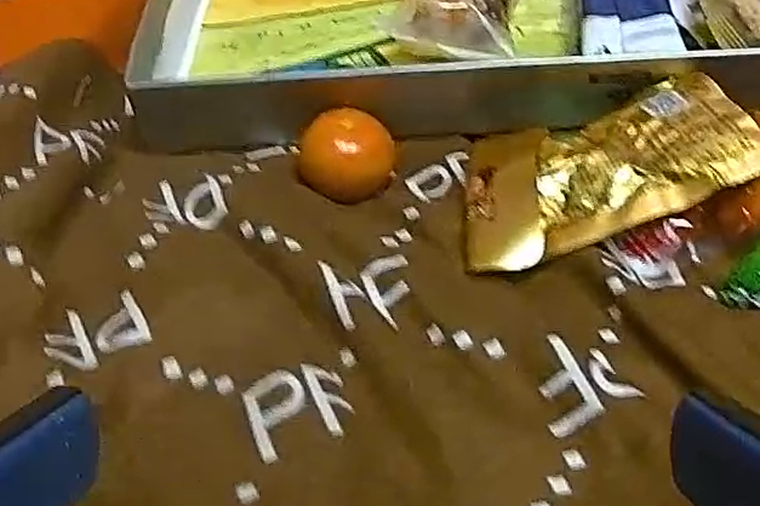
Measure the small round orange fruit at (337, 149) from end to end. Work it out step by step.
True size ≈ 3.3 cm
Edge pixels: (304, 133), (391, 176)
Apparent size = √((391 - 304)² + (176 - 133)²) = 97 px
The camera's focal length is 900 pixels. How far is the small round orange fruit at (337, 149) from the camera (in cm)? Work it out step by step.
Distance = focal length · true size / apparent size = 900 · 3.3 / 97 = 30.6 cm
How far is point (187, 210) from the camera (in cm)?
29.1
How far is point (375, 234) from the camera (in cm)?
28.6
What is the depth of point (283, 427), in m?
0.206
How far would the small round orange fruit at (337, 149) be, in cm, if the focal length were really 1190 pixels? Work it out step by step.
Distance = focal length · true size / apparent size = 1190 · 3.3 / 97 = 40.5 cm
